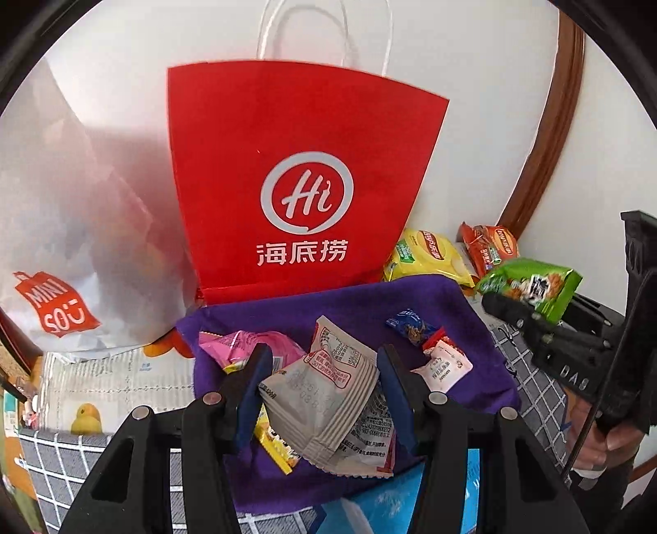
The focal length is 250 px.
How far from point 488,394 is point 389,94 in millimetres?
334

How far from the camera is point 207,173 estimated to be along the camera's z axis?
6.50 inches

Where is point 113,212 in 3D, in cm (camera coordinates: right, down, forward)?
(-17.5, -6.1, 14.8)

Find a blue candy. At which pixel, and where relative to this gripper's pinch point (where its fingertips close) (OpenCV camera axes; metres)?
(411, 327), offset (0.109, 0.017, 0.168)

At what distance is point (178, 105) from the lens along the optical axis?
116 millimetres

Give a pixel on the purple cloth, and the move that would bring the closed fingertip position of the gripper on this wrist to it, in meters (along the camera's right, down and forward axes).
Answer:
(337, 304), offset (0.016, -0.012, 0.173)

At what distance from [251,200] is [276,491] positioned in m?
0.249

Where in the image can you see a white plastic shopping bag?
(62, 230)

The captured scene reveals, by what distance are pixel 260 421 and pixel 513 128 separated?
2.112 feet

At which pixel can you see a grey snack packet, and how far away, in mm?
[329, 394], 104 mm

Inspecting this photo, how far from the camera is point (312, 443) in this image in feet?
0.293

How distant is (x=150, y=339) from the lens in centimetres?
23.6

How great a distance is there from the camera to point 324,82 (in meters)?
0.137

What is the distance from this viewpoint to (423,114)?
0.169 metres

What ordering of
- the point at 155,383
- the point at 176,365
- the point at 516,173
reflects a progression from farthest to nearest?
the point at 516,173, the point at 176,365, the point at 155,383

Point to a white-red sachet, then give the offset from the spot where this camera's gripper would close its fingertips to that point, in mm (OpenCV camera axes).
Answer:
(446, 366), offset (136, 54, 116)

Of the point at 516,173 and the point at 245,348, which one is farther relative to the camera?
the point at 516,173

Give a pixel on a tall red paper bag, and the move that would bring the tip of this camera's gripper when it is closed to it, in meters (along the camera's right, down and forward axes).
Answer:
(296, 181), offset (-0.023, -0.121, 0.067)

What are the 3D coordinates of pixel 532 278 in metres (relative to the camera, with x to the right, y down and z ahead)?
(0.143, -0.005, 0.129)

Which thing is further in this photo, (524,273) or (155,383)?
(155,383)

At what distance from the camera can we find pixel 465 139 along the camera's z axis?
334mm

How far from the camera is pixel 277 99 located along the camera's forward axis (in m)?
0.139

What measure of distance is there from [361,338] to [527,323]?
196mm
